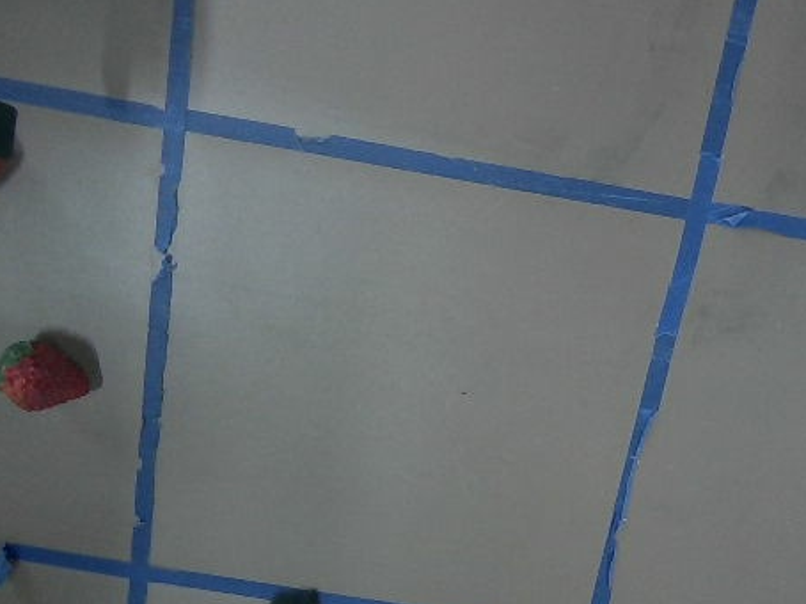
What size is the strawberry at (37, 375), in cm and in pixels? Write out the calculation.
Physical span ~ 3.5 cm
Endpoints: (9, 347), (64, 403)
Span in the image = sqrt((64 - 9)**2 + (403 - 347)**2) = 78 px
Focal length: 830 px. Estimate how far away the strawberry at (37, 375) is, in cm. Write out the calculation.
Depth = focal length * physical span / span in the image = 830 * 3.5 / 78 = 37.2 cm
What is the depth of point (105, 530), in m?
0.42
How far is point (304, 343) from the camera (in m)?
0.40
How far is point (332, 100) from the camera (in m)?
0.37
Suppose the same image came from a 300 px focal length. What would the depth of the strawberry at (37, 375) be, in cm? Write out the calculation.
Depth = focal length * physical span / span in the image = 300 * 3.5 / 78 = 13.5 cm
